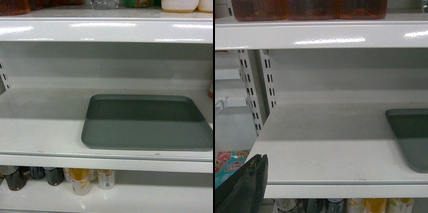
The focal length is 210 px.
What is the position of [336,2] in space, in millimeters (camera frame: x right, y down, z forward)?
(20, -145, 287)

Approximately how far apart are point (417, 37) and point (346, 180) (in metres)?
0.288

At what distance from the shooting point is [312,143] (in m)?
0.518

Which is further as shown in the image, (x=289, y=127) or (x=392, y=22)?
(x=289, y=127)

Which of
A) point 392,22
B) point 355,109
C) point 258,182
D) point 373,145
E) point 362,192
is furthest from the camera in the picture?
point 355,109

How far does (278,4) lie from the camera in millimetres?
289

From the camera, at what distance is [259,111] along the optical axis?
0.734 metres

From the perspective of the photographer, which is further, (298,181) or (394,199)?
(394,199)

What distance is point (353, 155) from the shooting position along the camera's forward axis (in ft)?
1.546

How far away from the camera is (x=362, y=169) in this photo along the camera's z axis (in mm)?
429

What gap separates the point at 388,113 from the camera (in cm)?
60.9

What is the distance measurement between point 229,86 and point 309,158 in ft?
1.269

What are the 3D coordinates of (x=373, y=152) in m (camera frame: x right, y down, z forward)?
(0.122, 0.108, 0.476)

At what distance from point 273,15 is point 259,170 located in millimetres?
255

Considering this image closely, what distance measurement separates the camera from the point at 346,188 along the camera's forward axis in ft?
1.305

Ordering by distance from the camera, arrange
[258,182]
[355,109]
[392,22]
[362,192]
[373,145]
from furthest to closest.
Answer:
[355,109], [373,145], [362,192], [392,22], [258,182]

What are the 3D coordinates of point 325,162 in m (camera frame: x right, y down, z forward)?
(0.010, 0.126, 0.454)

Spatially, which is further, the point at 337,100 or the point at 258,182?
the point at 337,100

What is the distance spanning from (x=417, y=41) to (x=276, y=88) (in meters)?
0.510

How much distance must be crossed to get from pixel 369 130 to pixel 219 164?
57.1 cm

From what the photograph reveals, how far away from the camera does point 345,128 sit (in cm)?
57.0

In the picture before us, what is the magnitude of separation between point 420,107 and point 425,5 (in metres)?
0.353

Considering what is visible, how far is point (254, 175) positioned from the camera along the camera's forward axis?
0.280ft
